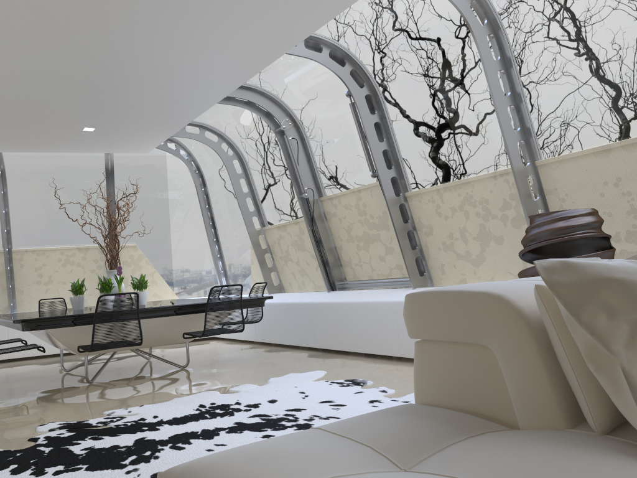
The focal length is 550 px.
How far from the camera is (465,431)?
4.88 feet

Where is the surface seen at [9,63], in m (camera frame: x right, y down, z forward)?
(-2.59, -1.47, 4.62)

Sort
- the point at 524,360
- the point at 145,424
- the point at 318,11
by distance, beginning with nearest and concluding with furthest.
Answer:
the point at 524,360 → the point at 145,424 → the point at 318,11

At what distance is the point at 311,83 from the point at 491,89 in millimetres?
2412

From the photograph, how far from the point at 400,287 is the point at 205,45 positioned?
3262mm

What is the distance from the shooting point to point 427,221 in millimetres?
5676

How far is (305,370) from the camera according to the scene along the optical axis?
18.3 feet

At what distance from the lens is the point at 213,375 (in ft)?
18.6

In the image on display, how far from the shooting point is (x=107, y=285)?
611 cm

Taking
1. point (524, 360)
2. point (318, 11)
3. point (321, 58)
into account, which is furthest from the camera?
point (321, 58)

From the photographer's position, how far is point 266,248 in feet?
27.4

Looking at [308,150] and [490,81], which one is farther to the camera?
[308,150]

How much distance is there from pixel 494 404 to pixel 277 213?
257 inches

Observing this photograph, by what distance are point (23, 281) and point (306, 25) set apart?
22.3ft

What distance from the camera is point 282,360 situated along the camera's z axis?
20.8 ft

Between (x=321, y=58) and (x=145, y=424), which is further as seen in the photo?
(x=321, y=58)

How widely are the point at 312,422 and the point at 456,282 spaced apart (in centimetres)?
270

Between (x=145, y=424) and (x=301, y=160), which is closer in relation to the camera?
(x=145, y=424)

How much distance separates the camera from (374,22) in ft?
16.5

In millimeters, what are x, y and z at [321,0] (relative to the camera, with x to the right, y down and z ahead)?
(25, -1717, 3981)

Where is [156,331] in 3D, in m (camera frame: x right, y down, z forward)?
(-1.68, 0.96, 5.71)

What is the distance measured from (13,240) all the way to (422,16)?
23.5ft

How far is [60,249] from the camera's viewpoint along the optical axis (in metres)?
8.87
